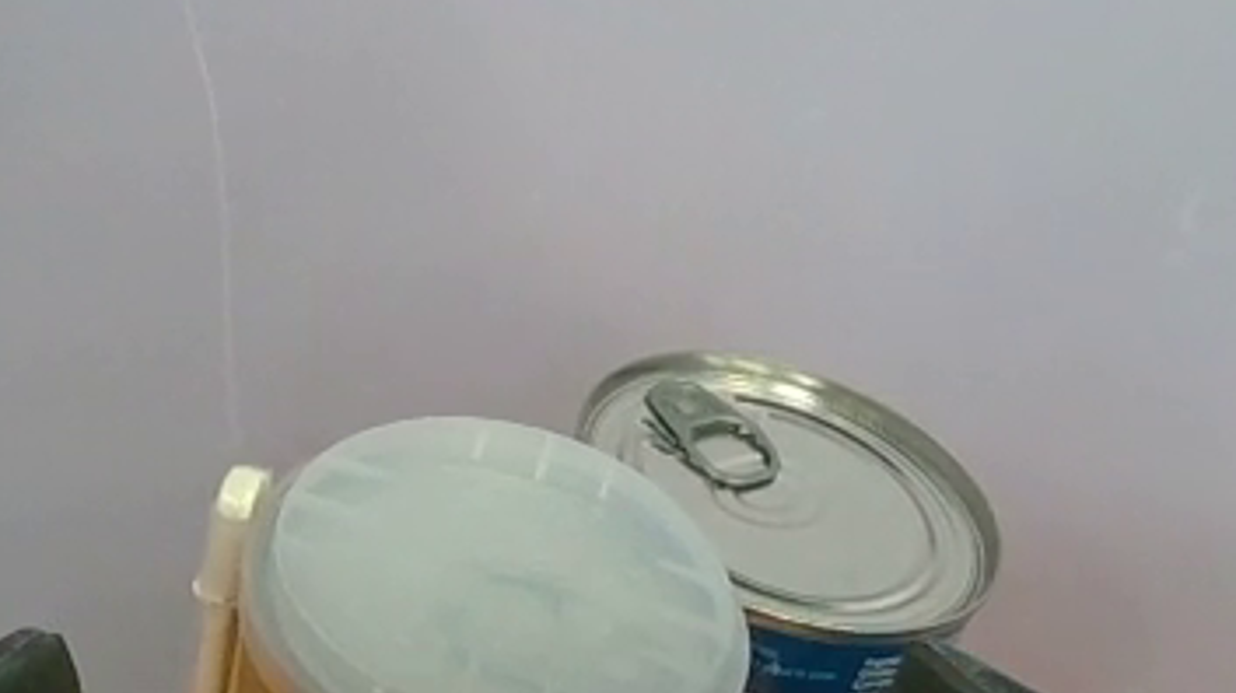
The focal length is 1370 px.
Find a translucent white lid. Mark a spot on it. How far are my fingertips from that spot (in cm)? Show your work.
Where the fingertips would meet: at (463, 673), depth ~ 14.9 cm
Translucent white lid: at (484, 607), depth ~ 16.7 cm
Forward = object depth - fingertip depth = 16.7 - 14.9 = 1.8 cm
Right of the fingertips ~ 0.2 cm
Down from the fingertips ~ -0.6 cm
Total distance = sqrt(forward**2 + right**2 + down**2) = sqrt(1.8**2 + 0.2**2 + (-0.6)**2) = 1.9 cm
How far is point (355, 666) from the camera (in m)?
0.155
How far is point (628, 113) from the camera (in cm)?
37.5
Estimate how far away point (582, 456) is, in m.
0.196
